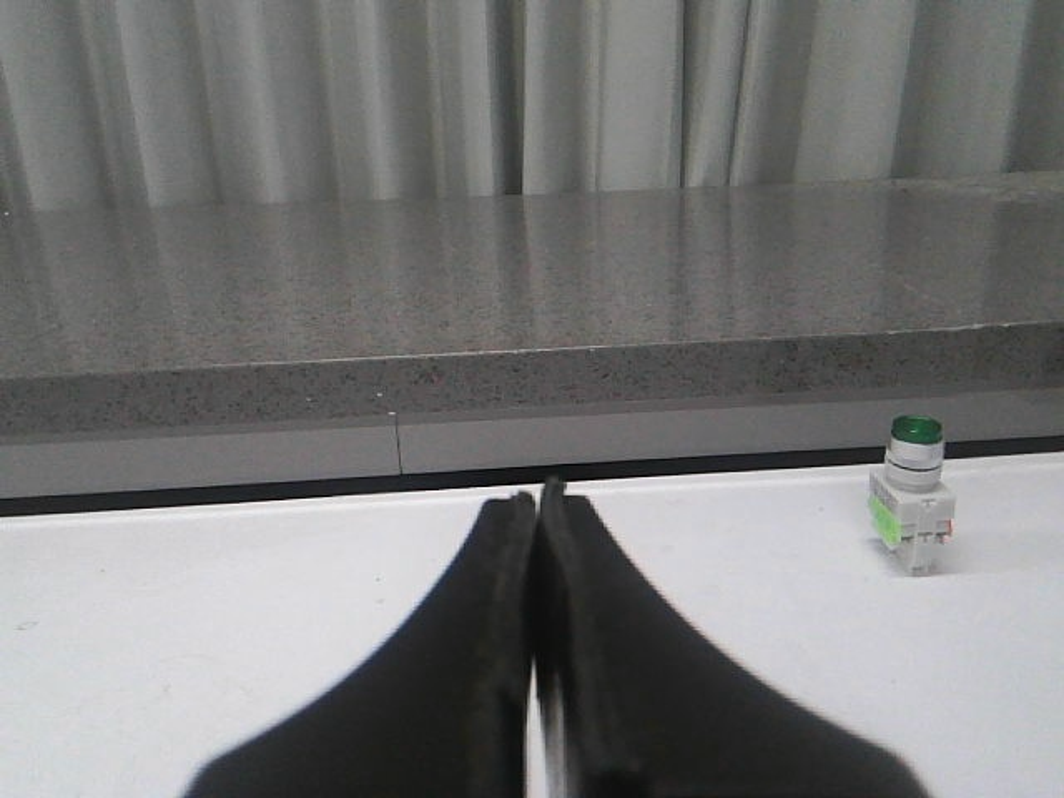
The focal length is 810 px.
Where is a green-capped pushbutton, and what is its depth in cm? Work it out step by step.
Position in the image: (910, 519)
Edge pixels: (897, 417), (924, 573)
Size in pixels = sqrt((924 - 897)^2 + (573 - 417)^2) = 158 px
Actual size ≈ 8.4 cm
Depth = focal length * actual size / size in pixels = 810 * 8.4 / 158 = 43.1 cm
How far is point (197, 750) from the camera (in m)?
0.347
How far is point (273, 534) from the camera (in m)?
0.503
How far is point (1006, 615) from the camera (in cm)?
39.8
